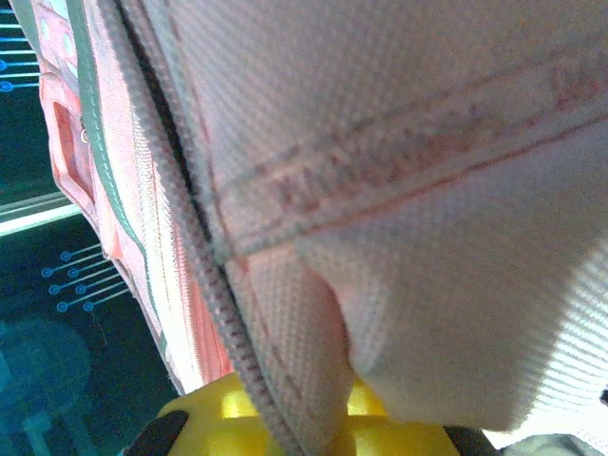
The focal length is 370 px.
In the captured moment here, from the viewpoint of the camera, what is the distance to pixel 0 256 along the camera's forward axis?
67.6 cm

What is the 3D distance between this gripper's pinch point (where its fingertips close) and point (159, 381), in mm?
734

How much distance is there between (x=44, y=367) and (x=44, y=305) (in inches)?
4.32

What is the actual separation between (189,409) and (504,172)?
2.48 inches

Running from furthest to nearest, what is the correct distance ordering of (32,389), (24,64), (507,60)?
(32,389), (24,64), (507,60)

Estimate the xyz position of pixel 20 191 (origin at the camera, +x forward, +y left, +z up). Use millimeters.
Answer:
(666, 516, 73)

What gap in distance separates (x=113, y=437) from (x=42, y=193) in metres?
0.47

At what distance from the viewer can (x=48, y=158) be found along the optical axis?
2.050 ft

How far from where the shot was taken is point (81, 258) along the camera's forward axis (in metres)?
0.73

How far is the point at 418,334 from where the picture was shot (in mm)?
55

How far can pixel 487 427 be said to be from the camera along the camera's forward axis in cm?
6.1

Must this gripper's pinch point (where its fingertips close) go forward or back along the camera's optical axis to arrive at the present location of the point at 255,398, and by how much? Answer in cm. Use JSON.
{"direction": "back", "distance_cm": 3.4}

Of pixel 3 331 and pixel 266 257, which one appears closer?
pixel 266 257

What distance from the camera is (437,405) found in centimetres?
5.9

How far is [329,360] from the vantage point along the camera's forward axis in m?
0.06

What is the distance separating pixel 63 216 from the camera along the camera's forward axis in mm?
735

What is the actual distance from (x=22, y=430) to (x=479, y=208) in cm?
80.9

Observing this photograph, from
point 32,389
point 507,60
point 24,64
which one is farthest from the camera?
point 32,389

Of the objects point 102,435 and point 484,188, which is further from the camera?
point 102,435

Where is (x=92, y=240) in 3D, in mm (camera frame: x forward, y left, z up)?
(756, 436, -18)

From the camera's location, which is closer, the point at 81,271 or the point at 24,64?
the point at 24,64

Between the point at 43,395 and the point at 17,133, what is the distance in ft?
1.44

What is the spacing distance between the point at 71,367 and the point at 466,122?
801 mm

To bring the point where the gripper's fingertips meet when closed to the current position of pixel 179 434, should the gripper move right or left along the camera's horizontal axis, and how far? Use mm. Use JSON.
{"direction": "left", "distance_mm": 21}

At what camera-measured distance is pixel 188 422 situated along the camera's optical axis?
0.06 meters

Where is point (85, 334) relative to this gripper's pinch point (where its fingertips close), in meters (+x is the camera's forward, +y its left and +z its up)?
(0.598, 0.415, -0.159)

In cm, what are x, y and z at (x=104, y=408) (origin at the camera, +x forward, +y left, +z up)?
(66.4, 36.3, -32.0)
